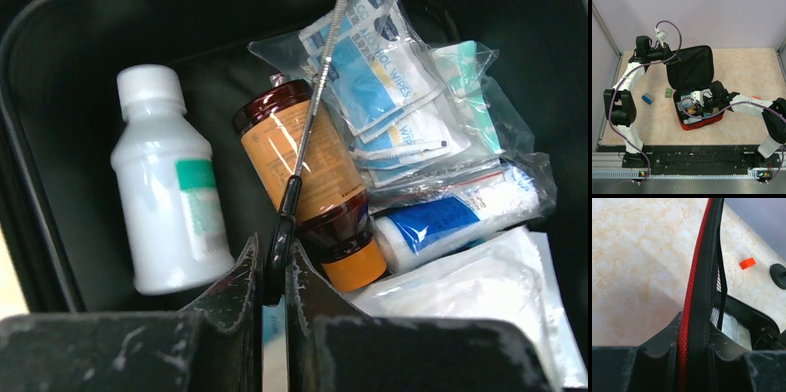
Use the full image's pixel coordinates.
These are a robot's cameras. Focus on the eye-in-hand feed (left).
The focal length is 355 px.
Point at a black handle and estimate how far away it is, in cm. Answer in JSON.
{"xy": [290, 196], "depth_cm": 13.0}
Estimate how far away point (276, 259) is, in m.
0.117
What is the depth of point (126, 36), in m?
0.157
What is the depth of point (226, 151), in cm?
19.8
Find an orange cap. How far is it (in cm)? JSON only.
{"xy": [355, 266], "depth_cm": 15.6}
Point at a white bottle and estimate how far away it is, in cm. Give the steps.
Pixel: (166, 187)
Edges: (145, 64), (187, 289)
Size in the image = sqrt((187 - 145)^2 + (289 - 64)^2) = 229 px
Physical size: about 10.3 cm
Depth = focal length * physical size / size in the image = 355 * 10.3 / 229 = 16.0 cm
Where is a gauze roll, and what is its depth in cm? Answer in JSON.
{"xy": [456, 216], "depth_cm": 16.9}
